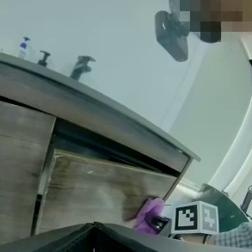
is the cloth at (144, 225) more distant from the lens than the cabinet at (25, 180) yep
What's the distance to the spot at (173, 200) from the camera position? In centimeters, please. ~133.7cm
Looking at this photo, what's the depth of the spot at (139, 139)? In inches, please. ~11.3in
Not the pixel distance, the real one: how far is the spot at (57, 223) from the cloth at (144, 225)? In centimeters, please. ~25.8cm
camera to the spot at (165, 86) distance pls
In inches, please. ~34.2in
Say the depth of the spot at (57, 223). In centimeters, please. ~20.7cm
